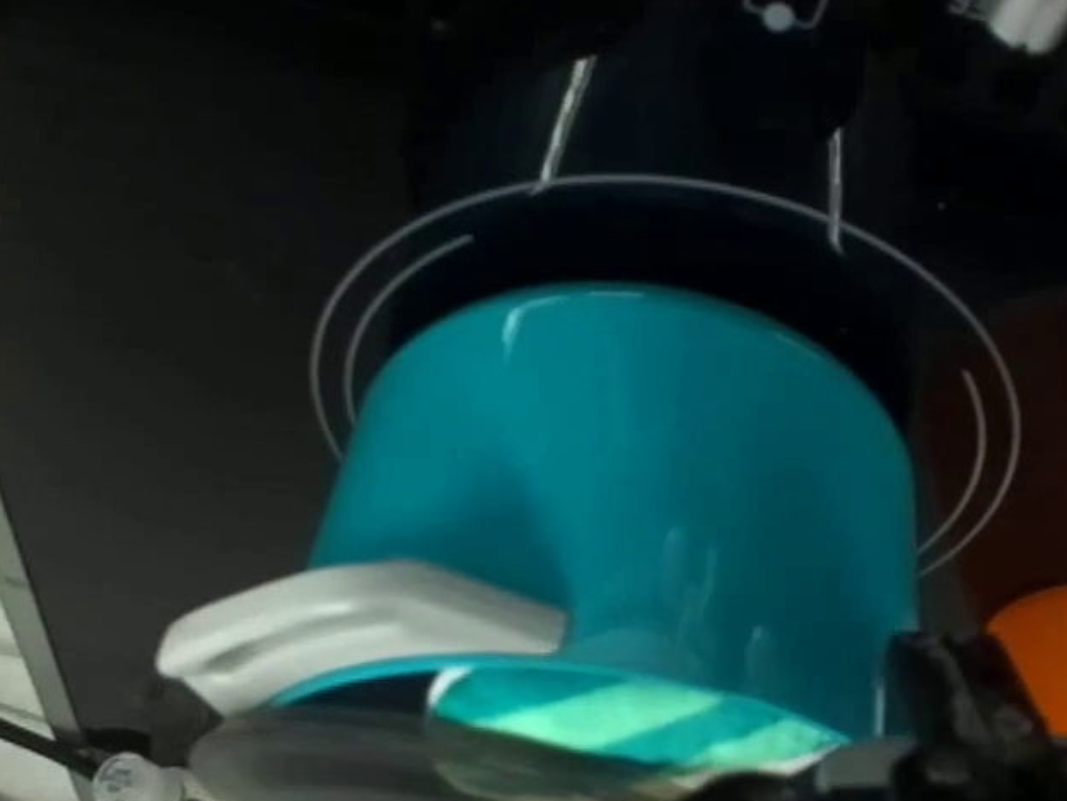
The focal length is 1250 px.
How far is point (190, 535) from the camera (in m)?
0.300
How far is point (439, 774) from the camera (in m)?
0.173
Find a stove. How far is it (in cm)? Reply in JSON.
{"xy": [123, 280], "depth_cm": 22.7}
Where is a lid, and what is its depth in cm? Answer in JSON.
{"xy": [347, 783], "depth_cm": 18.4}
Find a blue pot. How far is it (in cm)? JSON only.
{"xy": [618, 470], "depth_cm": 18.4}
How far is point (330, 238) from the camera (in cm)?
21.4
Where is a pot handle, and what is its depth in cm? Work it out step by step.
Location: (364, 622)
Endpoints: (155, 665), (523, 596)
Size in pixels = sqrt((523 - 155)**2 + (665 - 596)**2) = 374 px
Actual size ~ 5.2 cm
Depth = focal length * actual size / size in pixels = 1250 * 5.2 / 374 = 17.4 cm
